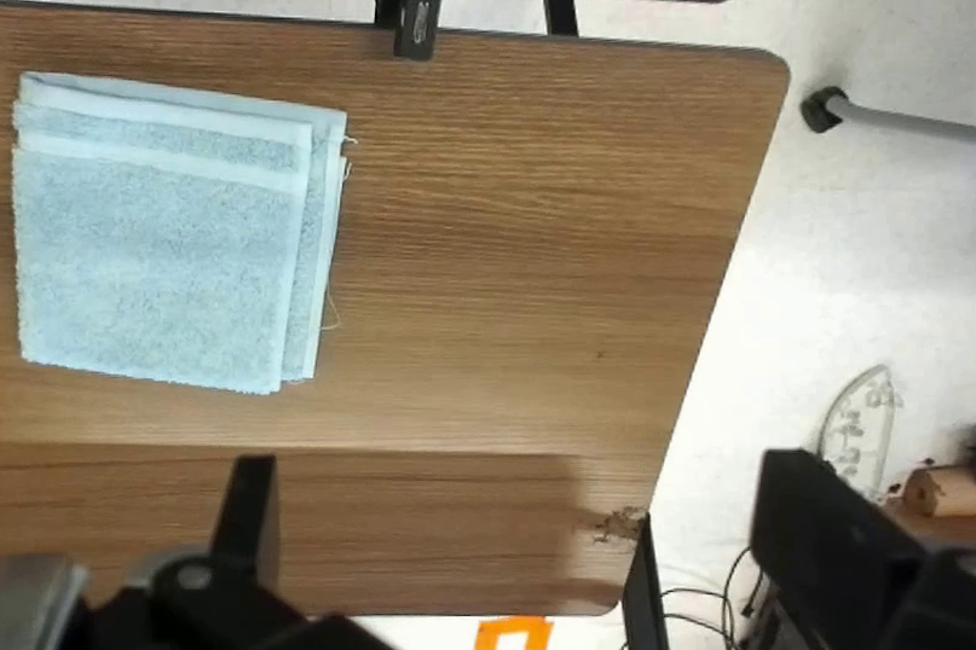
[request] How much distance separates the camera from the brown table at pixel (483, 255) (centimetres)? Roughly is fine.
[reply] It's about 53 centimetres away.
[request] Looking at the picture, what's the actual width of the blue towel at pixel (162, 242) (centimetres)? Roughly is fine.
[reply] Around 17 centimetres, I'd say.
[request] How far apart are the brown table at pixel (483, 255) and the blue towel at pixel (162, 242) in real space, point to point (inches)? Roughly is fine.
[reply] About 7 inches apart.
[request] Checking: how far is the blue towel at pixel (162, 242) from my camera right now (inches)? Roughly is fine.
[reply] Maybe 19 inches.
